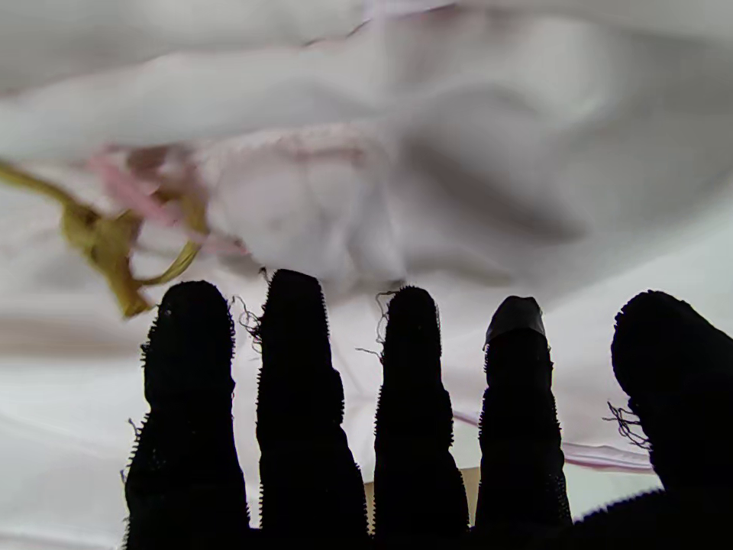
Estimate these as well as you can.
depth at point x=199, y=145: 15.5 centimetres
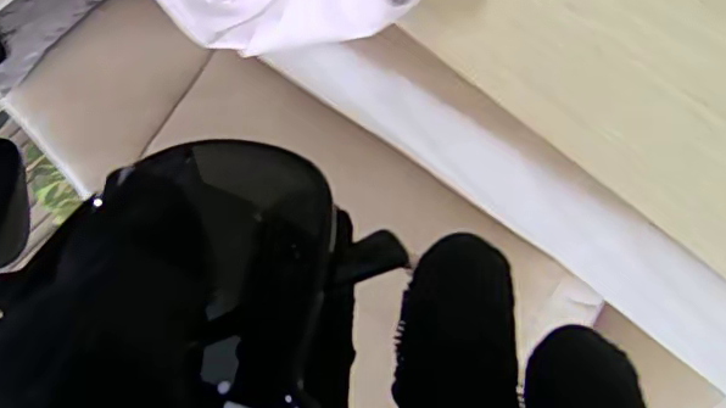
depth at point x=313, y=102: 59.8 centimetres
